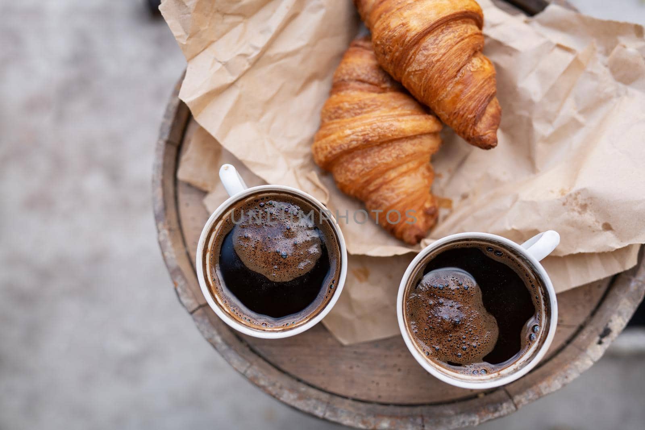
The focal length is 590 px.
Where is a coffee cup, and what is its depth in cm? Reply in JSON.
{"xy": [270, 258], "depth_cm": 33.8}
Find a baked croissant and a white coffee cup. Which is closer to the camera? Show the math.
Baked croissant: at (379, 144), depth ≈ 36.0 cm
White coffee cup: at (203, 253), depth ≈ 32.7 cm
Depths: 32.7 < 36.0
Closer: white coffee cup
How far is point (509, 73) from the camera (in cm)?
37.1
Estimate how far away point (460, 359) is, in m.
0.33
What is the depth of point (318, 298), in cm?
34.0
